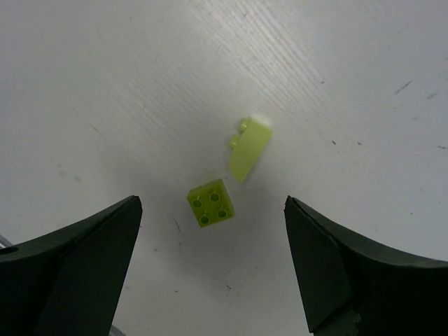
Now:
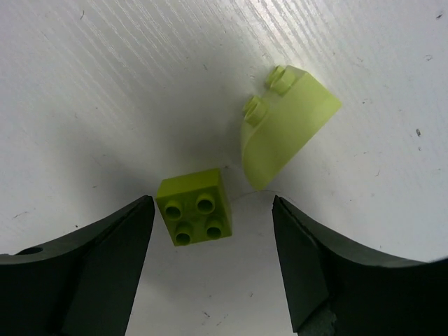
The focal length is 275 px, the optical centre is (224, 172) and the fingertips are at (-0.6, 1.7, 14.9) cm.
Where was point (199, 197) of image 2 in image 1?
[210, 193]
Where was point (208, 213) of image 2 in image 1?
[216, 202]
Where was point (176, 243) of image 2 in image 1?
[200, 224]
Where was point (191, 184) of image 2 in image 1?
[206, 187]
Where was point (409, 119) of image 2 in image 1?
[326, 136]
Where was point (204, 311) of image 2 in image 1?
[226, 284]
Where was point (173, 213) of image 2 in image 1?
[197, 204]
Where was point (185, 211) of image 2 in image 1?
[203, 202]
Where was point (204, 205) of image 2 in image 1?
[214, 197]
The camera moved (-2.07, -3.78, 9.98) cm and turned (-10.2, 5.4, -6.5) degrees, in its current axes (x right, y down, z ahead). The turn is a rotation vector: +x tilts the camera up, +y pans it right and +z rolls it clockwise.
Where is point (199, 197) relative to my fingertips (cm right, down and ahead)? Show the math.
Match in image 1: (210, 193)
Lens distortion: small
With the camera's turn undone = (210, 193) rotated by (10.2, -5.4, 6.5) degrees = (184, 141)
Parallax in y = 141 - 197 = -56 px
Pixels from centre = 141 - 172 = -31 px
Depth = (focal length * move down - pixels from centre * move ahead) / parallax = (275 * (-3.78) - (-31) * 9.98) / (-56) = (-1039.5 - (-309.38)) / (-56) = -730.12 / (-56) = 13.0 cm
Right of the camera = (x - centre x) * depth / focal length = (199 - 224) * 13.0 / 275 = -1.2 cm
Down from the camera = (y - centre y) * depth / focal length = (197 - 172) * 13.0 / 275 = 1.2 cm
Offset = (right, down, depth) - fingertips = (-1.2, 1.2, 13.0) - (-0.6, 1.7, 14.9) = (-0.6, -0.5, -1.9) cm
Would closing now pinch that exact spot? maybe
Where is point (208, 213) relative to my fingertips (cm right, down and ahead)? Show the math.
Match in image 1: (216, 202)
Lens distortion: small
With the camera's turn undone = (216, 202) rotated by (10.2, -5.4, 6.5) degrees = (189, 150)
Parallax in y = 150 - 213 = -63 px
Pixels from centre = 150 - 172 = -22 px
Depth = (focal length * move down - pixels from centre * move ahead) / parallax = (275 * (-3.78) - (-22) * 9.98) / (-63) = (-1039.5 - (-219.56)) / (-63) = -819.94 / (-63) = 13.0 cm
Right of the camera = (x - centre x) * depth / focal length = (208 - 224) * 13.0 / 275 = -0.8 cm
Down from the camera = (y - centre y) * depth / focal length = (213 - 172) * 13.0 / 275 = 1.9 cm
Offset = (right, down, depth) - fingertips = (-0.8, 1.9, 13.0) - (-0.6, 1.7, 14.9) = (-0.2, 0.2, -1.9) cm
Would closing now pinch that exact spot? maybe
